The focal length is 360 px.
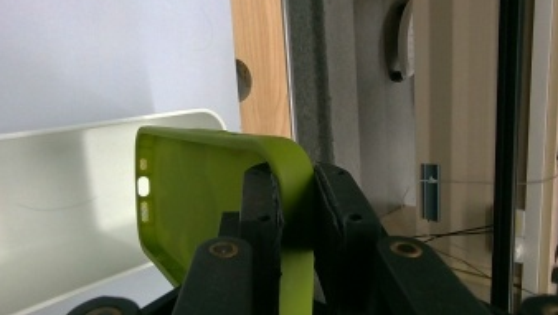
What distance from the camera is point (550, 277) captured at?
3.769ft

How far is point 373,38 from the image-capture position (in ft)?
5.674

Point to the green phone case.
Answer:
(187, 197)

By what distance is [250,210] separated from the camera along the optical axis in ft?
0.258

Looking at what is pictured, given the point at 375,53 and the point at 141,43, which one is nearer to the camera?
the point at 141,43

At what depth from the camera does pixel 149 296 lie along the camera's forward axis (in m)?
0.326

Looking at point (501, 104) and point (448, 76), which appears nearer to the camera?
point (501, 104)

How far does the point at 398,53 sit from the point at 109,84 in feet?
5.647

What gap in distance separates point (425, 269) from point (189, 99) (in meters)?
0.314

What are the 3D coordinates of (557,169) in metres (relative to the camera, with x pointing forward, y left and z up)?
(1.093, -0.824, -0.036)

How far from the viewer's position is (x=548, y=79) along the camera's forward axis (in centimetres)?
102.6

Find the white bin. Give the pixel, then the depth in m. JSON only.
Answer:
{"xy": [38, 221], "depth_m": 0.260}

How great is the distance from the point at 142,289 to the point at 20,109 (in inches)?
7.17

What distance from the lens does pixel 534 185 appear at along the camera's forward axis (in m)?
1.092

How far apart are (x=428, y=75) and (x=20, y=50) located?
1.296 m

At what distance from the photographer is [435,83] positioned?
1.292 metres

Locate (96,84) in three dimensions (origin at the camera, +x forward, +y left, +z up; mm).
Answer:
(286, 148, 59)

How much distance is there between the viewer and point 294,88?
1.363m

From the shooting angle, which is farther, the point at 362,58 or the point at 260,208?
the point at 362,58
